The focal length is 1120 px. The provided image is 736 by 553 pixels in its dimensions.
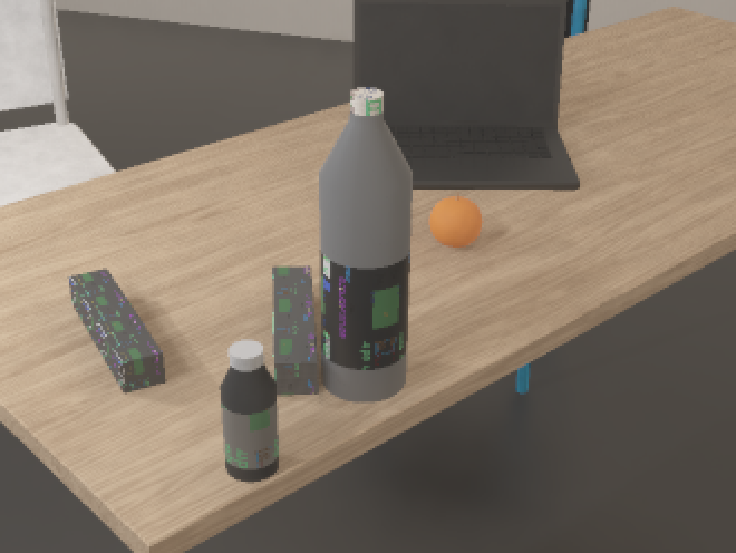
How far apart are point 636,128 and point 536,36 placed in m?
0.232

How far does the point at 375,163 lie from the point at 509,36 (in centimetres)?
76.2

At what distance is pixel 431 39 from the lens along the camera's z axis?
1.698 meters

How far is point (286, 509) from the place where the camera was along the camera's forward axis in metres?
2.173

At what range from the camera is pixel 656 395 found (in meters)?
2.515

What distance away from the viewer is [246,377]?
3.190ft

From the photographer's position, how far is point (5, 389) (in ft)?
3.750

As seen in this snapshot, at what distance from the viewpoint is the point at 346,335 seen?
3.580 ft

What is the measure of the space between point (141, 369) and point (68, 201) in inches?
18.53

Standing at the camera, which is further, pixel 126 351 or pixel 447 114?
pixel 447 114

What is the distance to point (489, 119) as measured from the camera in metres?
1.746

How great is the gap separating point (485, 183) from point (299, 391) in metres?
0.550

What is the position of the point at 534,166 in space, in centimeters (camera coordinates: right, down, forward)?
(24.1, -16.0, 161.8)

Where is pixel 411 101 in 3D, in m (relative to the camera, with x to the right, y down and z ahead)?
(0.067, -0.270, 1.733)

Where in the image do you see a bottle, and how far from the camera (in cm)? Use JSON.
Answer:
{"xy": [364, 257], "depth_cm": 104.5}

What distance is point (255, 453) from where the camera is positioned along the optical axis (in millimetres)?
1003

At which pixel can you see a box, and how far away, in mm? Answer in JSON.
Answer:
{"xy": [117, 331], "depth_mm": 1170}

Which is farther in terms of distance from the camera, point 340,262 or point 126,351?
point 126,351
